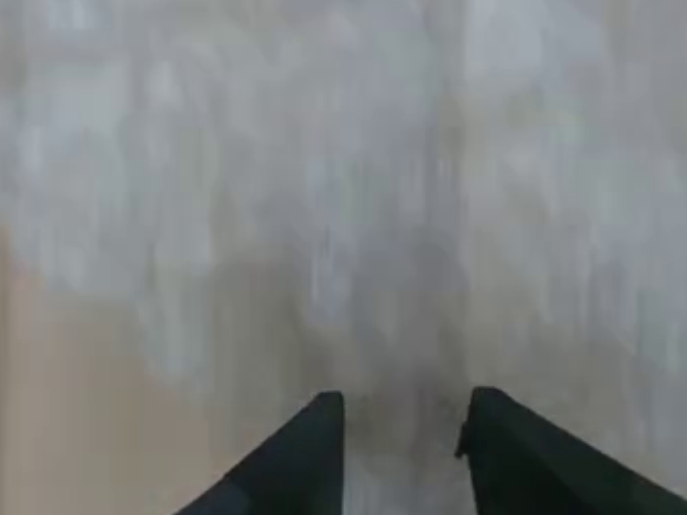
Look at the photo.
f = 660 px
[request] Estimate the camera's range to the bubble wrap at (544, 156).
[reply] ~113 millimetres
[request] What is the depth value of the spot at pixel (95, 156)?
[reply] ~115 millimetres
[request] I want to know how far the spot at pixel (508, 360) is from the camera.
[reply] ~113 millimetres
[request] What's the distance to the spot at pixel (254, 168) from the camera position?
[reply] ~114 millimetres
